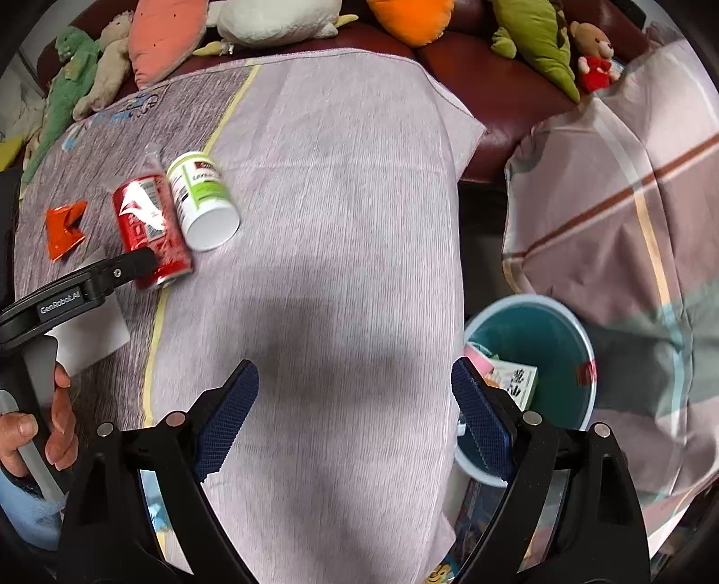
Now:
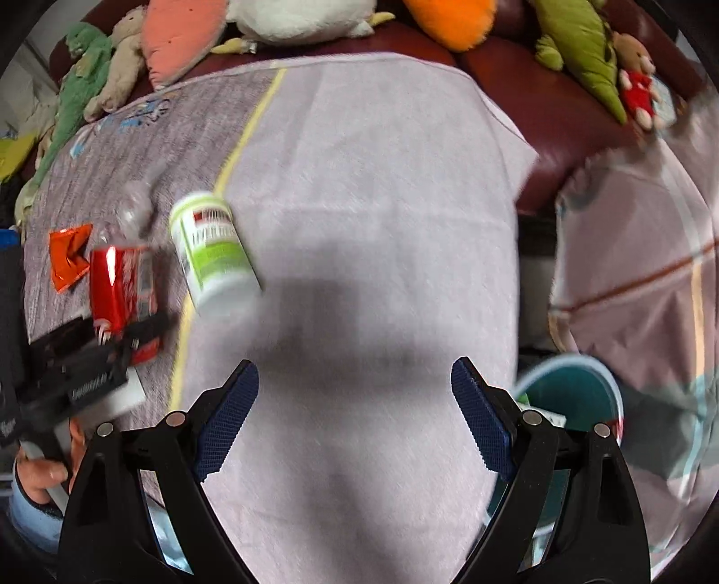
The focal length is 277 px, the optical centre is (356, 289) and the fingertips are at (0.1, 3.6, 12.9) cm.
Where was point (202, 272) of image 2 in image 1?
[199, 201]
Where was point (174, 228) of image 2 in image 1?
[174, 174]
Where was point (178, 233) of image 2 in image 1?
[178, 176]
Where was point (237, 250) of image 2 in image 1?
[221, 189]
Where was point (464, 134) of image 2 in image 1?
[408, 106]
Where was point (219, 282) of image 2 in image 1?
[208, 208]
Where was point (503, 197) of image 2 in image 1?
[441, 151]
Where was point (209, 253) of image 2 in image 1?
[206, 188]
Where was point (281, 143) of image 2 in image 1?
[255, 121]
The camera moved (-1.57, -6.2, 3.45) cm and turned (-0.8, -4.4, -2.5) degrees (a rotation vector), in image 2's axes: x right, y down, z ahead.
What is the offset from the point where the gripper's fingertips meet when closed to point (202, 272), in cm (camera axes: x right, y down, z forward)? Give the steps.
Same point in image 1: (199, 201)
Lens distortion: too large to triangulate
Depth by eye ≈ 15.4 cm
Right of the camera ≈ -9.6 cm
Down from the camera ≈ -1.1 cm
From the fingertips = (right, down, depth) - fingertips = (-9.6, -1.1, 15.4) - (0.1, 3.6, 12.9) = (-9.7, -4.7, 2.5) cm
Would the fingertips close on that exact spot? no
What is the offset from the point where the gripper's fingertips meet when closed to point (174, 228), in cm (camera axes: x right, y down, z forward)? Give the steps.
Same point in image 1: (174, 174)
Lens distortion: too large to triangulate
Depth by eye ≈ 16.6 cm
Right of the camera ≈ -13.2 cm
Down from the camera ≈ -4.4 cm
From the fingertips = (right, down, depth) - fingertips = (-13.2, -4.4, 16.6) - (0.1, 3.6, 12.9) = (-13.3, -8.0, 3.7) cm
Would the fingertips close on that exact spot? no
